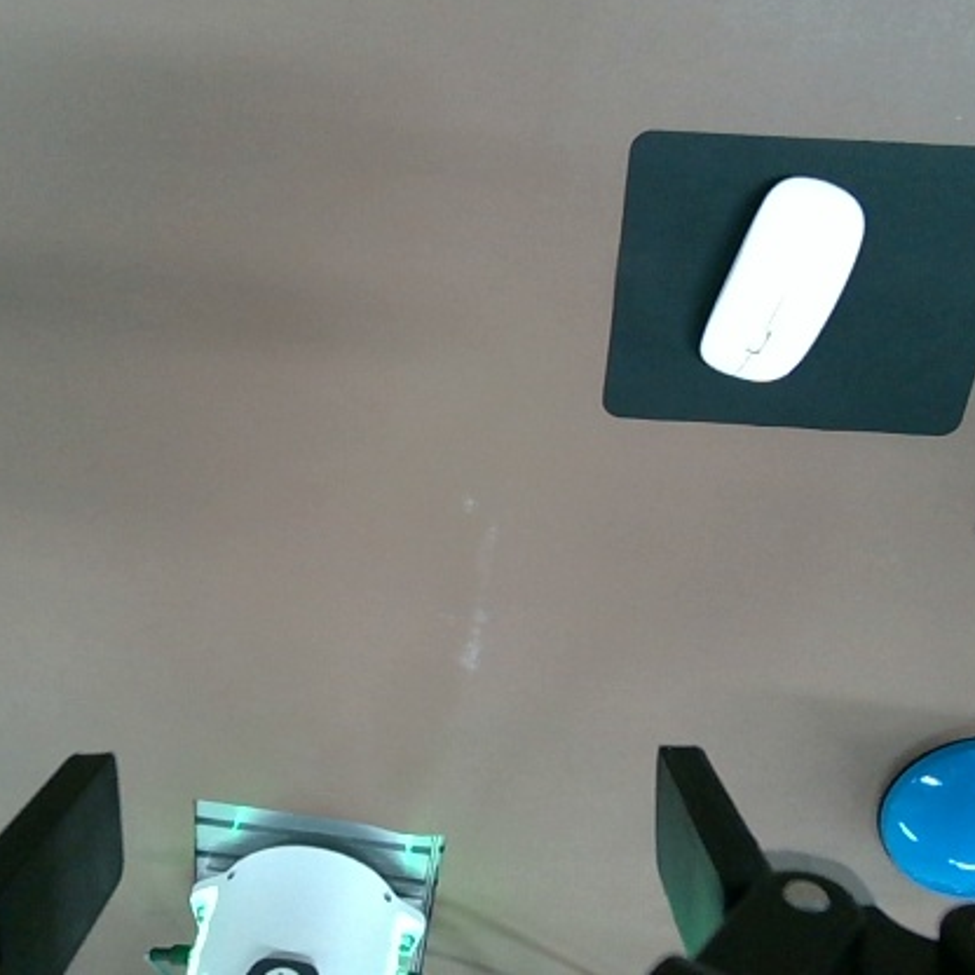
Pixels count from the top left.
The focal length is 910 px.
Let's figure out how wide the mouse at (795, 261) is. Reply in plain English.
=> Somewhere near 5.9cm.
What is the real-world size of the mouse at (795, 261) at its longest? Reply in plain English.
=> I'd say 11.1cm.
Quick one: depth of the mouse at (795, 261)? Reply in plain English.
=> Around 46.7cm.
